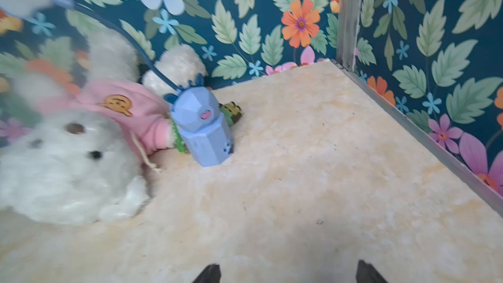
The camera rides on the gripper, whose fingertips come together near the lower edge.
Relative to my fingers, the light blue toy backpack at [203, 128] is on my left.
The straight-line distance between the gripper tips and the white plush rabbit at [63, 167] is 25.4 cm.
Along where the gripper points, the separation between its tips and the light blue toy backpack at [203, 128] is 19.7 cm.
